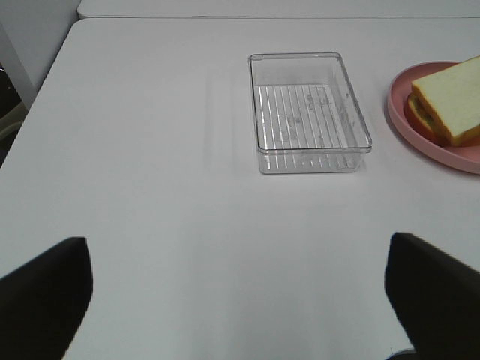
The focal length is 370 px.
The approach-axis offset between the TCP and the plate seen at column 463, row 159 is 30.8 cm.
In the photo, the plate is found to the right of the gripper.
